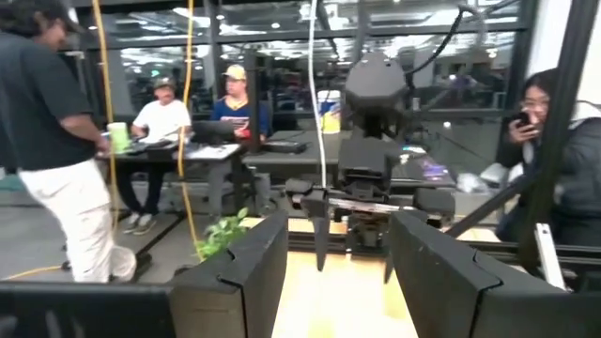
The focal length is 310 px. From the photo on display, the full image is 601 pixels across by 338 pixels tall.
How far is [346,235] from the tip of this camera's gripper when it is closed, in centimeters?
74.2

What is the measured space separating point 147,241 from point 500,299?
2868mm

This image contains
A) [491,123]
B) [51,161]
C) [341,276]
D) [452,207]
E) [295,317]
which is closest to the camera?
[452,207]

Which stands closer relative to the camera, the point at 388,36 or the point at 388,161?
the point at 388,161

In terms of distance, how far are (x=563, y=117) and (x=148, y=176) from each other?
277.4cm

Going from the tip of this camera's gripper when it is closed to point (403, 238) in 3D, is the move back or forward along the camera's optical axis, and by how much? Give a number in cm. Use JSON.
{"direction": "back", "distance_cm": 2.0}

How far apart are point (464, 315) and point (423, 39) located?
384.4 cm

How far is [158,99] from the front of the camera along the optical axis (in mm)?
2955

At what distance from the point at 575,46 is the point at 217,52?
3.461m

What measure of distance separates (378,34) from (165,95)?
2367mm

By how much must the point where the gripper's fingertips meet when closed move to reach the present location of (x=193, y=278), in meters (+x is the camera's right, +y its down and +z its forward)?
(-0.032, 0.002, -0.049)

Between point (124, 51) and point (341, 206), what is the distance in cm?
406.3

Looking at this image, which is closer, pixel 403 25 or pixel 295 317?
pixel 295 317

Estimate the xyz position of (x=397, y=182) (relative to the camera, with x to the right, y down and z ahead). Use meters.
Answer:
(0.338, 0.038, 1.090)

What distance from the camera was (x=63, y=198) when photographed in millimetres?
1377

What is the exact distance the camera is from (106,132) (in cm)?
217.8

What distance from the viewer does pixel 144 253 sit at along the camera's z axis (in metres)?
2.314

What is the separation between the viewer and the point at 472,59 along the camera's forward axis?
331.5 centimetres

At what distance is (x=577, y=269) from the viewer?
0.695m

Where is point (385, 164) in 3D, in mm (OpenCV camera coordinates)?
(87, -8, 324)

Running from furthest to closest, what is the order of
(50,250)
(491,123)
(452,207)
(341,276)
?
(491,123)
(50,250)
(341,276)
(452,207)

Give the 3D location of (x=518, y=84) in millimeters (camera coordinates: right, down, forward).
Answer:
(2340, -947, 3267)

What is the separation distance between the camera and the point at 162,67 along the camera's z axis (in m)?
3.513

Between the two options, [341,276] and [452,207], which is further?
[341,276]

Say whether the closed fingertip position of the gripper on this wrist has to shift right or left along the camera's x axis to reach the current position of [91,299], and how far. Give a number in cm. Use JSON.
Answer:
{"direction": "left", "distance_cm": 3.5}

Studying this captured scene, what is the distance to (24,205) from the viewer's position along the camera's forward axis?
3.347 metres

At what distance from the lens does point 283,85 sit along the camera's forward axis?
338.9 centimetres
